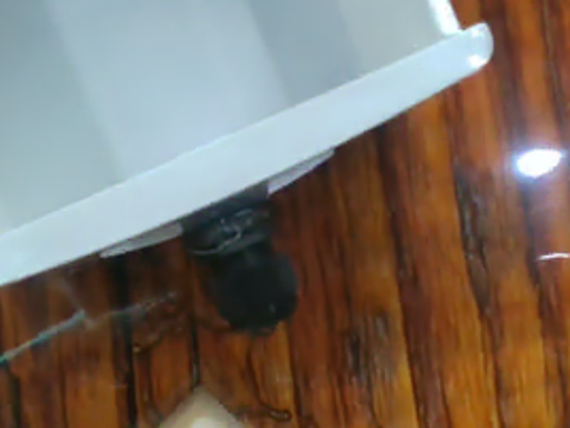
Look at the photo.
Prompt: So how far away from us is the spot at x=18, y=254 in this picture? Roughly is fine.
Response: 255 millimetres.

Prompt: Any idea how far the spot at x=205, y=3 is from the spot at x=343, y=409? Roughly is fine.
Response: 157 millimetres.

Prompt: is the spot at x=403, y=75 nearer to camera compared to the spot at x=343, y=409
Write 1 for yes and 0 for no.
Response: 1

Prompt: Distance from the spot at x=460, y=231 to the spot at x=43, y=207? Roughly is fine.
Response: 153 millimetres.

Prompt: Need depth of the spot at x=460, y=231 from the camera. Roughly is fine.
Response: 360 millimetres.

